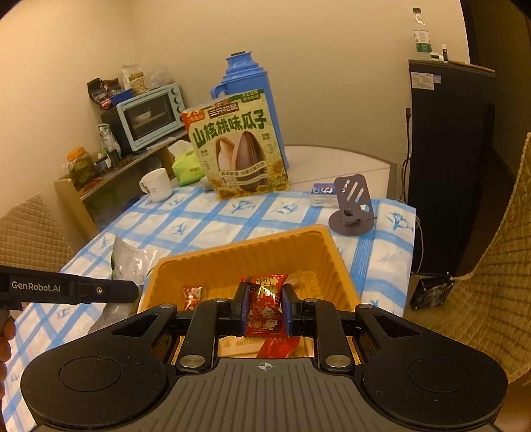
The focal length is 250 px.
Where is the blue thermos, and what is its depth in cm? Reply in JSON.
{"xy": [247, 81], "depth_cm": 54.4}
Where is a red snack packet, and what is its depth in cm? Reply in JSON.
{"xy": [267, 292], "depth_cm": 13.5}
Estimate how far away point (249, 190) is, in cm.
62.3
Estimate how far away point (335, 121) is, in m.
1.057
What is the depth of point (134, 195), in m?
1.530
